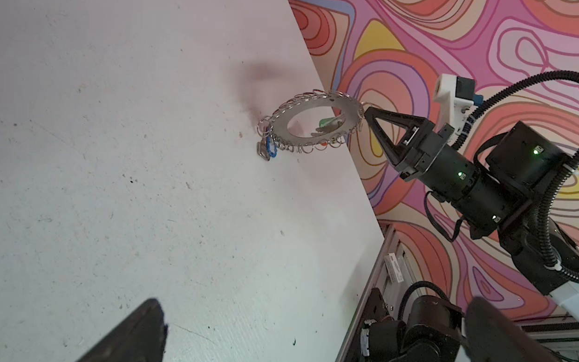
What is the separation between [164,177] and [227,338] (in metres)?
0.161

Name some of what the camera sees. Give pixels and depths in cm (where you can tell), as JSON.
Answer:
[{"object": "keyring", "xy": [278, 126]}, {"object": "desk", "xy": [58, 107], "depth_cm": 26.1}]

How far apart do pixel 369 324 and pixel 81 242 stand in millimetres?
429

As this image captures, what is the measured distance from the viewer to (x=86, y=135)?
0.896 ft

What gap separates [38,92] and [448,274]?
2.663ft

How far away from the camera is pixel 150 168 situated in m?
0.311

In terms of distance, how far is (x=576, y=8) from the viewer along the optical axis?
47.2 cm

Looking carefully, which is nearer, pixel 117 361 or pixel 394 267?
pixel 117 361

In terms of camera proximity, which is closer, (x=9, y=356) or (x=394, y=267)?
(x=9, y=356)

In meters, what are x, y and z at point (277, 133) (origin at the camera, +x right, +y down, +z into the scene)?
(-0.015, -0.066, 0.445)

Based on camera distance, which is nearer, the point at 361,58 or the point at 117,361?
the point at 117,361

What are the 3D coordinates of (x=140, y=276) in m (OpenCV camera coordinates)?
(-0.122, 0.072, 0.284)

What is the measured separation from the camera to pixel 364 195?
687mm

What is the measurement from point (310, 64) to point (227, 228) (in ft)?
1.364

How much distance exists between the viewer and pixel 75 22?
28.5cm

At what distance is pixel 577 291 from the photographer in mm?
330

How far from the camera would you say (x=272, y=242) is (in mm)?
420

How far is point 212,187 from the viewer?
0.363 meters
